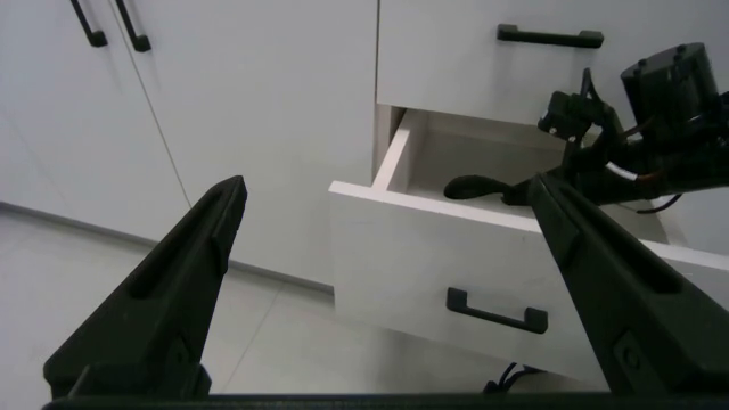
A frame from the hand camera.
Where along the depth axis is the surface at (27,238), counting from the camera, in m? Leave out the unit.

0.979

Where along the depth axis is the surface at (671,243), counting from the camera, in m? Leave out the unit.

0.371

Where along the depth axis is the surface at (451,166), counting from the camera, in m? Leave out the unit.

0.670

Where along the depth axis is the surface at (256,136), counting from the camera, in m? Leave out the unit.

0.582

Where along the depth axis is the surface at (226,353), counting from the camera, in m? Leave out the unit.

0.771

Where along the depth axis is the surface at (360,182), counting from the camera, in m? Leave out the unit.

0.581

